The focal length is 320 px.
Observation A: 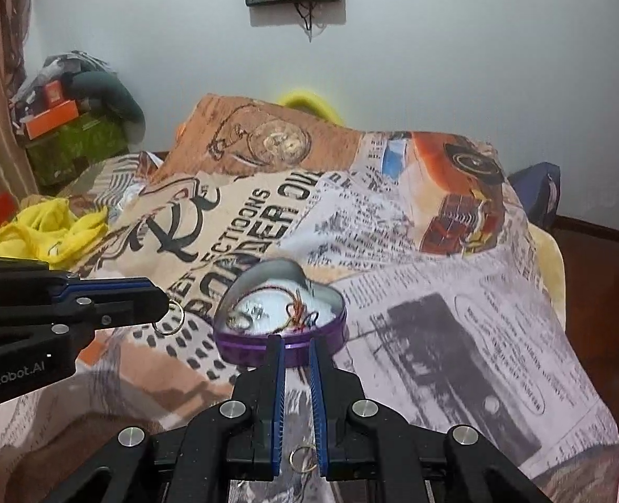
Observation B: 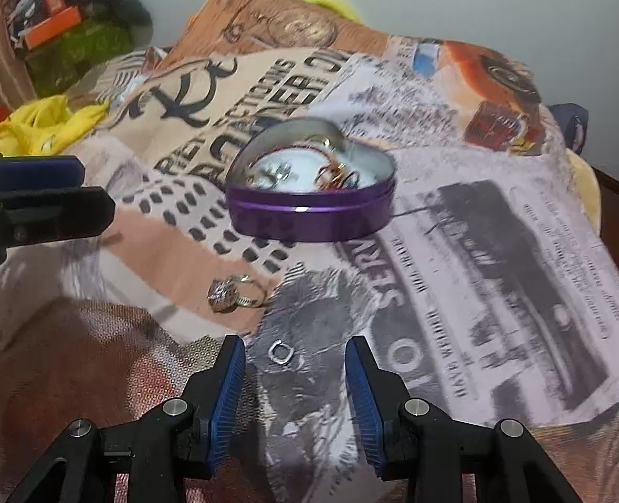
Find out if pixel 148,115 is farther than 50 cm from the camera Nope
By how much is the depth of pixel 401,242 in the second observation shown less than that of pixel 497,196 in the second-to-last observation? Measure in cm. 35.4 cm
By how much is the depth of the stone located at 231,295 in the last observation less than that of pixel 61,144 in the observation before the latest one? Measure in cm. 101.1 cm
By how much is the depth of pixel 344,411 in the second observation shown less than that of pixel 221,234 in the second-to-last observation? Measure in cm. 24.5 cm
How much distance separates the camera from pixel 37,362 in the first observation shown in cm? 6.9 cm
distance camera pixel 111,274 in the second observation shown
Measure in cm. 14.6 cm
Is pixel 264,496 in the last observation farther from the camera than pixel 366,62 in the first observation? Nope
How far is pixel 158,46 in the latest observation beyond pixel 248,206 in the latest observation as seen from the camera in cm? 117.0 cm
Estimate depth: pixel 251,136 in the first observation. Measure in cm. 63.1 cm
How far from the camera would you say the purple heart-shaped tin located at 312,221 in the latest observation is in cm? 17.6 cm
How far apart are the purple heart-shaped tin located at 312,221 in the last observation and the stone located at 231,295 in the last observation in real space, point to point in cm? 5.8 cm
